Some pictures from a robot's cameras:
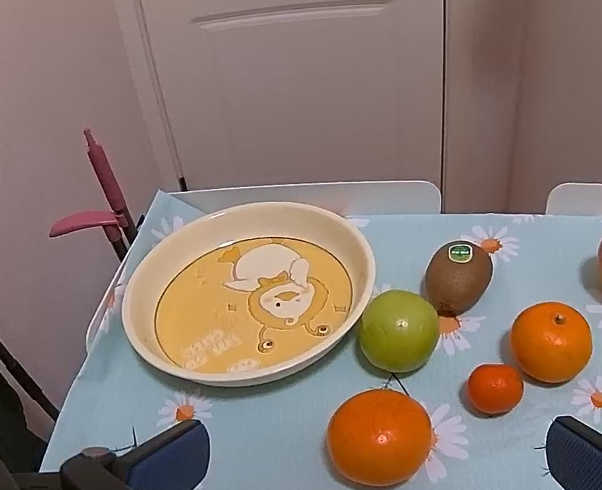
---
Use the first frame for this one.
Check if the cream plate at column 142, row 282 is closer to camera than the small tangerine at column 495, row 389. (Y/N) N.
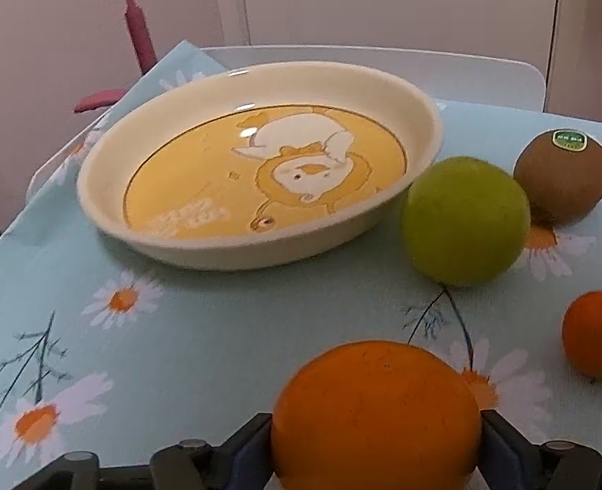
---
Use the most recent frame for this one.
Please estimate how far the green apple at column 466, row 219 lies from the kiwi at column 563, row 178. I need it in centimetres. In the real scene, the green apple at column 466, row 219 and the kiwi at column 563, row 178 are separated by 7.7 cm, point to point.
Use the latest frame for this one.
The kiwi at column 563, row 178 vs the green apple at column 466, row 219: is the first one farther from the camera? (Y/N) Y.
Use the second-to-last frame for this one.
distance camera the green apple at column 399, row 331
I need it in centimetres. The photo places the green apple at column 399, row 331 at a depth of 32.6 cm.
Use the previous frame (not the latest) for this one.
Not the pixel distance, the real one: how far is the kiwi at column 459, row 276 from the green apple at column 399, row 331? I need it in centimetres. Taking depth into account, the kiwi at column 459, row 276 and the green apple at column 399, row 331 are 7.9 cm apart.
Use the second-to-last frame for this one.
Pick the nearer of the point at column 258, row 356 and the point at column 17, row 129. Between the point at column 258, row 356 and the point at column 17, row 129, the one more in the foreground is the point at column 258, row 356.
